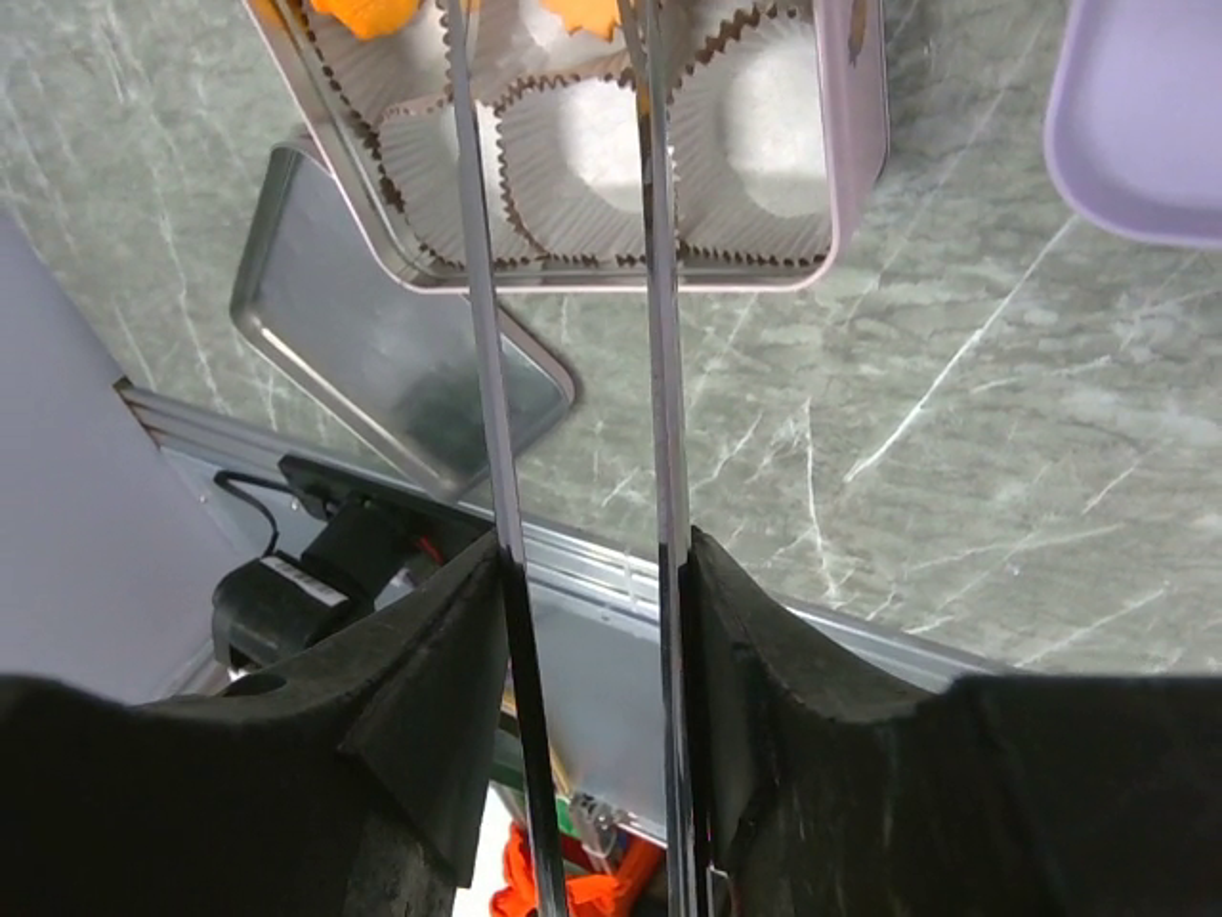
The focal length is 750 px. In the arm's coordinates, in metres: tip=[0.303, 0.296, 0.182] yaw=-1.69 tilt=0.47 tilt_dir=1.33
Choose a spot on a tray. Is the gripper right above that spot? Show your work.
Tray: pixel (1135, 109)
Where the gripper would land: (810, 225)
Error right in the picture ≈ 0.074 m
Error up in the picture ≈ 0.039 m
Picture right, in the arm's axes = (cos(yaw), sin(yaw)) = (cos(-1.69), sin(-1.69)) = (-0.119, -0.993)
Picture up, in the arm's axes = (-sin(yaw), cos(yaw)) = (0.993, -0.119)
Move = error right * picture right + error up * picture up = 0.074 * (-0.119, -0.993) + 0.039 * (0.993, -0.119) = (0.030, -0.078) m
Goal = tip + move = (0.303, 0.296) + (0.030, -0.078) = (0.333, 0.218) m
Distance to move = sqrt(0.030^2 + (-0.078)^2) = 0.084 m
Lined up (within 0.02 m)? 0.084 >= 0.02, so no
